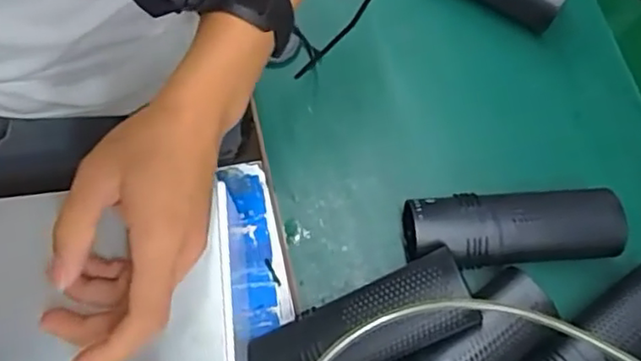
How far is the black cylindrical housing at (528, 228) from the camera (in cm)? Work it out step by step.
Edges: (402, 234), (627, 224)
Actual size ≈ 17.9 cm
Size in pixels = sqrt((627 - 402)^2 + (234 - 224)^2) = 225 px
Focal length ≈ 620 px
Depth = focal length * actual size / size in pixels = 620 * 17.9 / 225 = 49.3 cm
